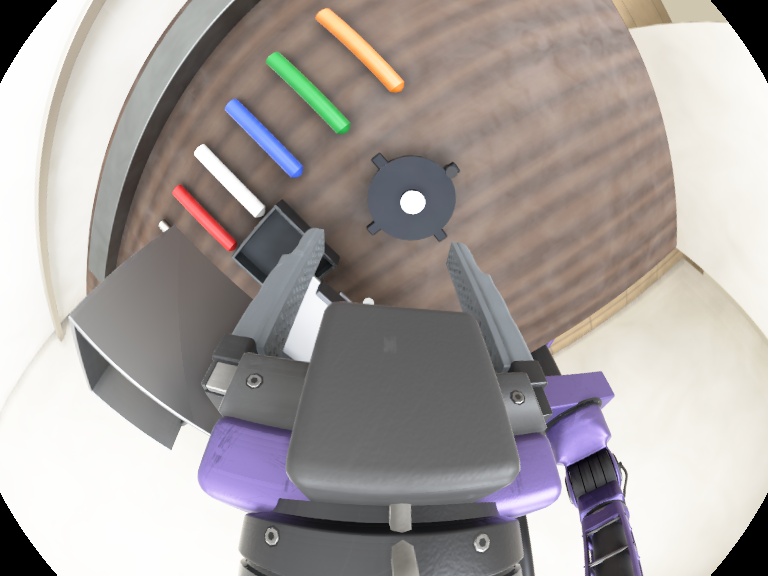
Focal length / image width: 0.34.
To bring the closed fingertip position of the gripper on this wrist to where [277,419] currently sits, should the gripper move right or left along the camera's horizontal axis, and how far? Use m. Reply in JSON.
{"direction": "left", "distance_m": 0.025}

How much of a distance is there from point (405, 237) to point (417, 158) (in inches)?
3.35

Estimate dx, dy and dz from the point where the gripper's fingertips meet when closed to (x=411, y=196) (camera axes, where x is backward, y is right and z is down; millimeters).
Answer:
(-76, 25, -62)

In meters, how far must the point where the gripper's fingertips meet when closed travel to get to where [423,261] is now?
0.17

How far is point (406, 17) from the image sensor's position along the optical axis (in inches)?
6.46

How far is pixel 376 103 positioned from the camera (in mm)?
224

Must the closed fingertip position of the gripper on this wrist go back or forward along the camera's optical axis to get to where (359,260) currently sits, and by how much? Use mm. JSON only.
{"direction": "forward", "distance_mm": 166}

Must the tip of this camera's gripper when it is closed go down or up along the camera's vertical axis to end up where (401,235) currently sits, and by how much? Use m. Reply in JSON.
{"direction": "up", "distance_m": 0.029}

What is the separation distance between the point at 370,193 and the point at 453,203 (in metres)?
0.09

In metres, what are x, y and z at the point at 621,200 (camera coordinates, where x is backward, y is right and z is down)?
(-0.259, 0.350, -0.129)

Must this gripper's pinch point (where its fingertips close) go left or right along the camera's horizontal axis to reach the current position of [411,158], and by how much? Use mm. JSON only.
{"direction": "right", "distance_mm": 24}

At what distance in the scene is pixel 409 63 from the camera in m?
0.20

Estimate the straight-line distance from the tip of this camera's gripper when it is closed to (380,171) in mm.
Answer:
111

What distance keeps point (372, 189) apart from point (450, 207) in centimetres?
8.1

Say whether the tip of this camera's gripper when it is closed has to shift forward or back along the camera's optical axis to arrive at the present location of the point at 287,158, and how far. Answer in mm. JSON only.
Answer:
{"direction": "forward", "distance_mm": 76}

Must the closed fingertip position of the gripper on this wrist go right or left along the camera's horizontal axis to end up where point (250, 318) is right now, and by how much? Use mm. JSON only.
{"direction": "left", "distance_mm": 51}

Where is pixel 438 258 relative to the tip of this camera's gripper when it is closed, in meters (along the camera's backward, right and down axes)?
(-0.162, 0.068, -0.011)

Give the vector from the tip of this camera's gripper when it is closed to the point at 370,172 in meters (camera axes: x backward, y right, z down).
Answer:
(-0.102, -0.017, -0.100)

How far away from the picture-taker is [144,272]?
0.10 m

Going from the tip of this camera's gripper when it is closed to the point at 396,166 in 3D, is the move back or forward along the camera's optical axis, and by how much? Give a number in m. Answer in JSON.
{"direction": "forward", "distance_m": 0.067}
